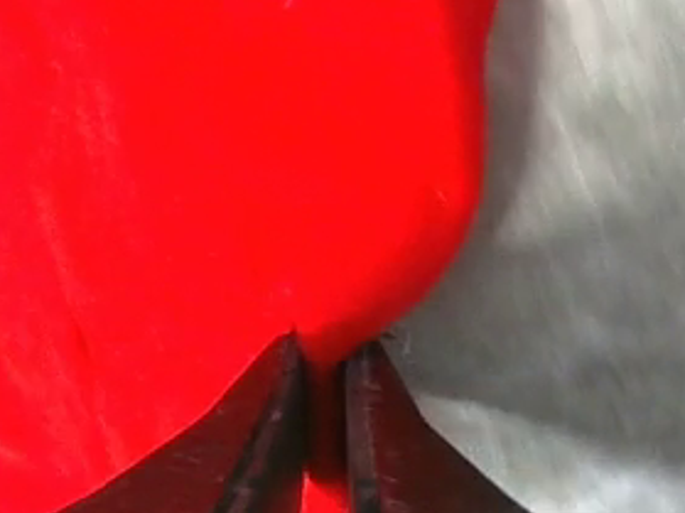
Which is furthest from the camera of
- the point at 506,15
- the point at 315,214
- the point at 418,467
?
the point at 315,214

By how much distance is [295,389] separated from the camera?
132mm

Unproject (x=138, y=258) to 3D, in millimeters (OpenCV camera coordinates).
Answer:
(-35, 0, 165)

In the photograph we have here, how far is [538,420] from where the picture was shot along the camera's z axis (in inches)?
5.48

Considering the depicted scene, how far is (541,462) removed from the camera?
0.467 ft

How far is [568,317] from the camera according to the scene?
5.08 inches

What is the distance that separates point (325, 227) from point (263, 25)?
1.16 inches

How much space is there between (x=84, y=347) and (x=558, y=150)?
0.345 ft

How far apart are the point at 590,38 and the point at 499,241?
31mm

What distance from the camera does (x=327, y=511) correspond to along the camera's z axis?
0.505 feet

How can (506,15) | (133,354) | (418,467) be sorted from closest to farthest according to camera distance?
(418,467)
(506,15)
(133,354)

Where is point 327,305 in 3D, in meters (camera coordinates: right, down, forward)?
(-0.002, 0.007, 0.143)

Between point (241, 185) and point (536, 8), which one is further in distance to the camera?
point (241, 185)

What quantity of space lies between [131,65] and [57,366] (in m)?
0.073

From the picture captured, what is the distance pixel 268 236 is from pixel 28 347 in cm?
7.7

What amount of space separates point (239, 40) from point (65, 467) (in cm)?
11.2

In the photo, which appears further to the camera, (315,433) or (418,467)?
(315,433)

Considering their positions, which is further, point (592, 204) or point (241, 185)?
point (241, 185)

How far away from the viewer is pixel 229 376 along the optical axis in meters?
0.163

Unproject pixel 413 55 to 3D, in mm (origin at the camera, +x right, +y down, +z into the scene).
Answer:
(9, -25, 120)

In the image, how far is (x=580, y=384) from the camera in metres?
0.133

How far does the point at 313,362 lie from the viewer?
0.147 m

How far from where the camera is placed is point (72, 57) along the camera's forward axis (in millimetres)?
154
